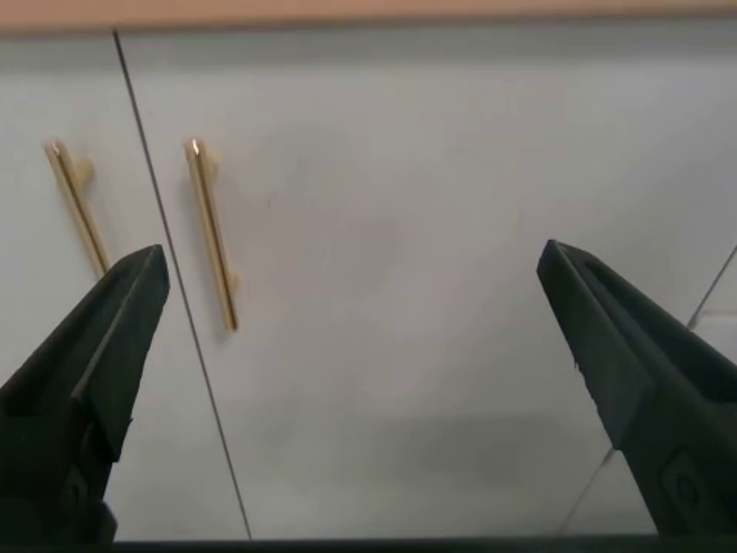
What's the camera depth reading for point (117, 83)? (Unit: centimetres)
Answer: Depth: 26.6 cm.
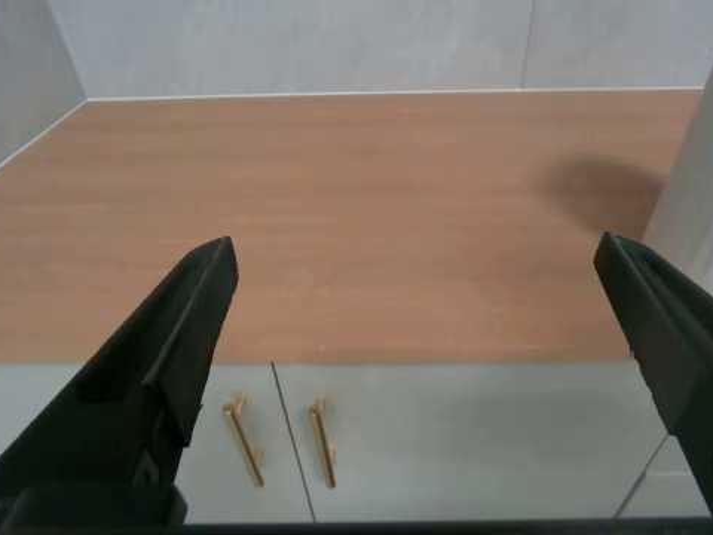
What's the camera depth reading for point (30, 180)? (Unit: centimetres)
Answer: Depth: 67.6 cm.
